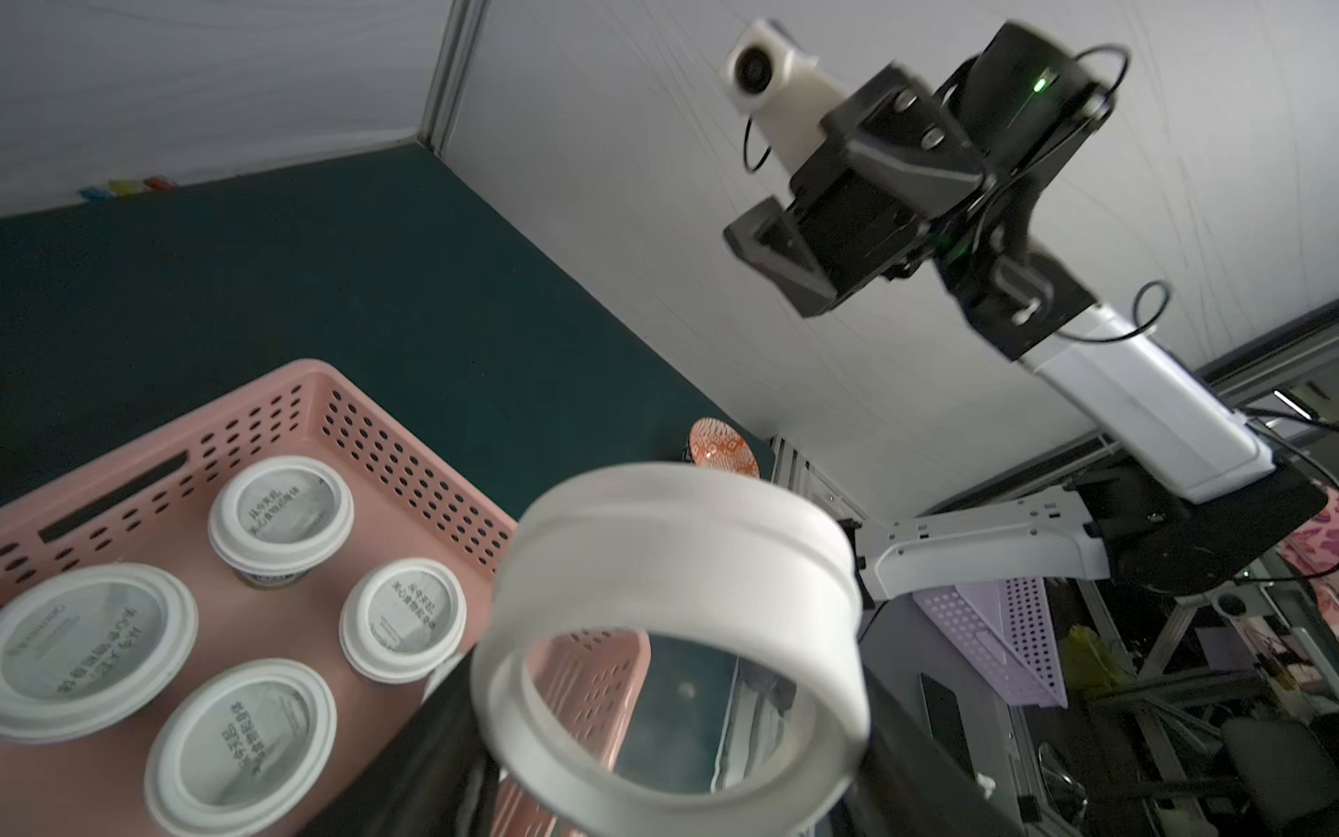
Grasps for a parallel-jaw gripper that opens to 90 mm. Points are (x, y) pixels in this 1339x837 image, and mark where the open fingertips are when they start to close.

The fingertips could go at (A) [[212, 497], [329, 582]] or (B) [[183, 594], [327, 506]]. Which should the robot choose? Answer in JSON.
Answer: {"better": "A", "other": "finger_hits_object"}

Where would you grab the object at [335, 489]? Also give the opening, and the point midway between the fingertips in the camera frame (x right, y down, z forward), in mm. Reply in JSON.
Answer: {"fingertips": [[187, 533], [365, 529]], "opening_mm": 90, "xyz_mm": [-244, 76, 303]}

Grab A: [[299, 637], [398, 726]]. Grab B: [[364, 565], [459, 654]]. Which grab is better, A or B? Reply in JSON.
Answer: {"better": "B", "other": "slips"}

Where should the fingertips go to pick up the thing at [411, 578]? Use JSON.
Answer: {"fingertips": [[335, 590], [458, 660]]}

